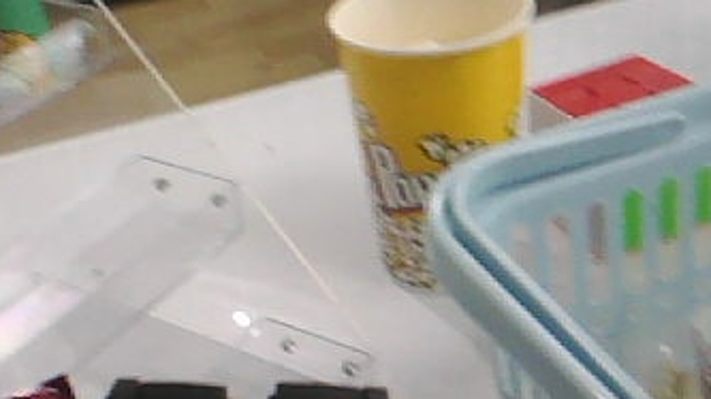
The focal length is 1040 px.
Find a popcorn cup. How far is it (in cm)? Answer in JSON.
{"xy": [408, 88], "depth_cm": 59.6}
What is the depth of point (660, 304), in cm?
51.4
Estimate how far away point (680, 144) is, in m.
0.475
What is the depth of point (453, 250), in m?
0.401
